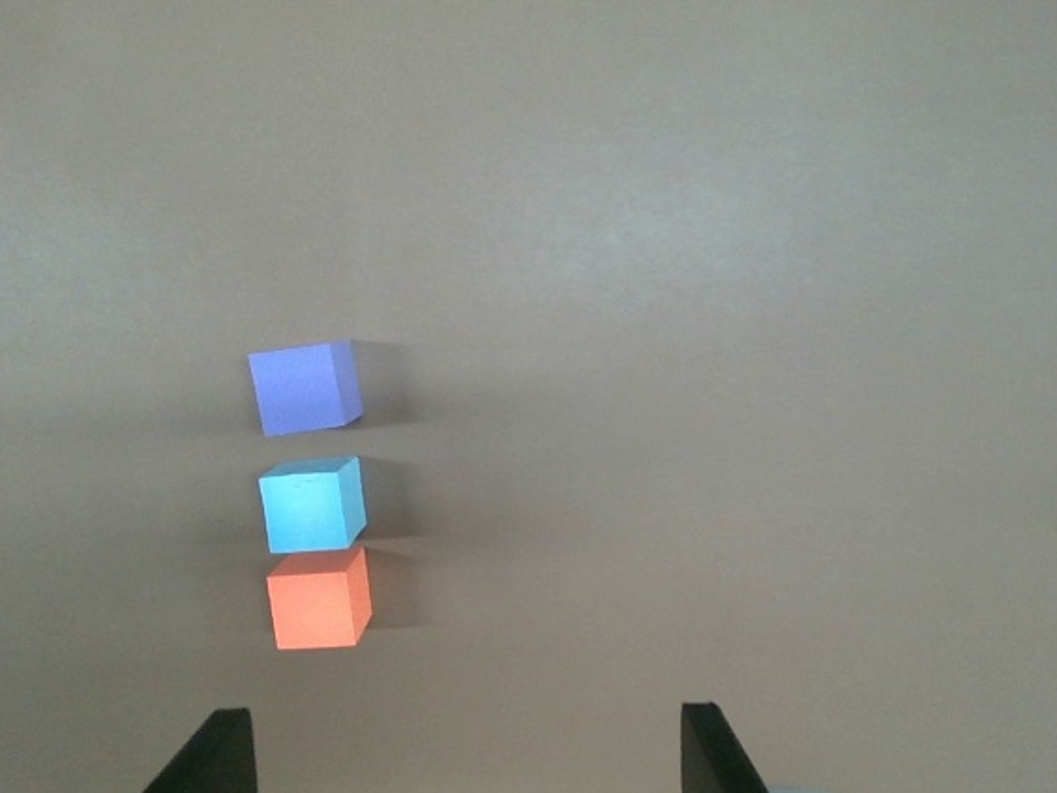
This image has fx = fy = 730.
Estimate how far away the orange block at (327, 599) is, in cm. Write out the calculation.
True span ≈ 7.7 cm
Endpoints: (272, 605), (370, 595)
Span in pixels = √((370 - 272)² + (605 - 595)²) = 99 px
Distance = focal length × true span / span in pixels = 730 × 7.7 / 99 = 56.8 cm
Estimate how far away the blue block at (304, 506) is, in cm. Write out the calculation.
True span ≈ 7.5 cm
Endpoints: (264, 511), (363, 499)
Span in pixels = √((363 - 264)² + (511 - 499)²) = 100 px
Distance = focal length × true span / span in pixels = 730 × 7.5 / 100 = 54.8 cm
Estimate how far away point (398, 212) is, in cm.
54.8
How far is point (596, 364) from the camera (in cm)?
56.7
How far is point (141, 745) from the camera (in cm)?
65.2
